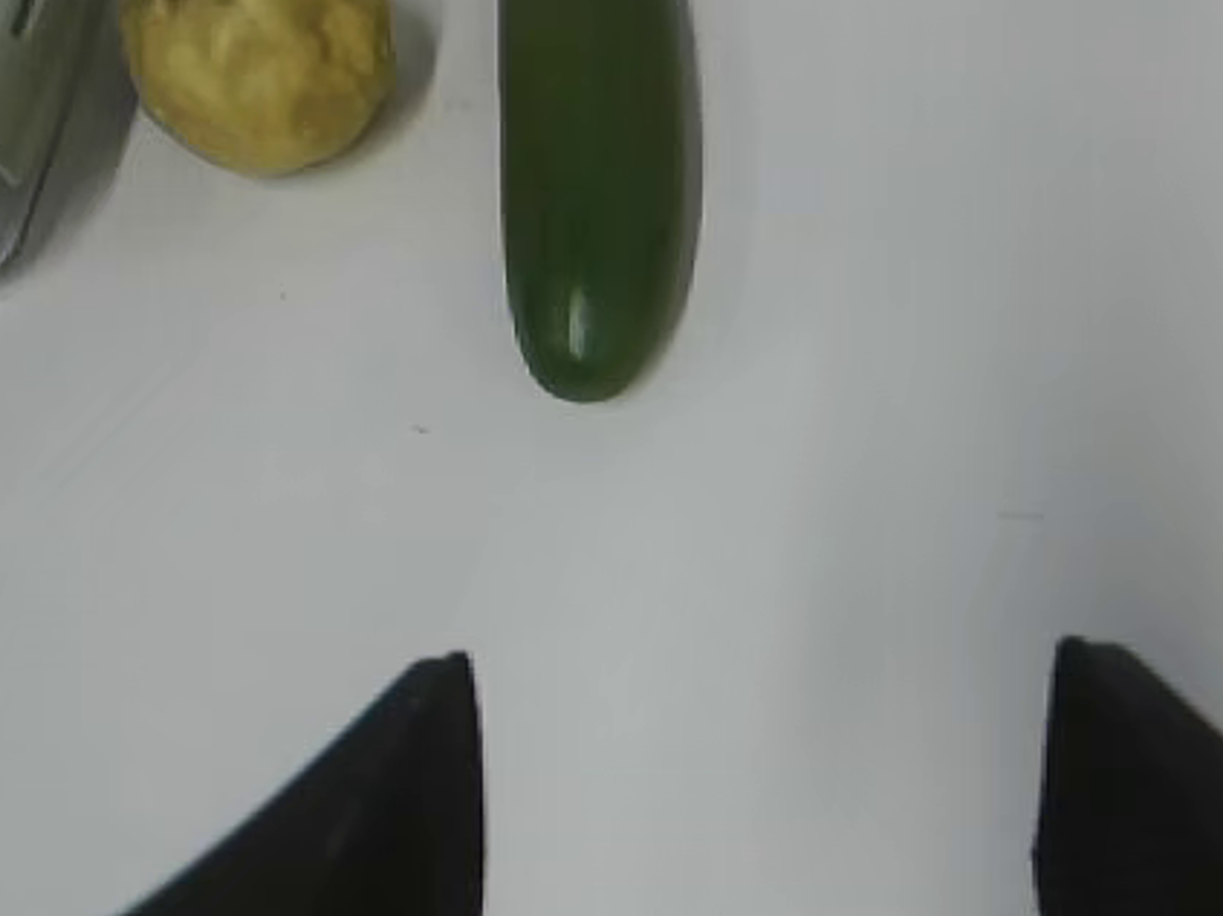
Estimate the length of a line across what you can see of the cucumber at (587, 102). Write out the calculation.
Physical size: about 5.4 cm
Edges: (501, 104), (698, 100)
Size in pixels = sqrt((698 - 501)^2 + (104 - 100)^2) = 197 px
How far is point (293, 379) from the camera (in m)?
0.37
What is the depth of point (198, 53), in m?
0.34
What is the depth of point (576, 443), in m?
0.36
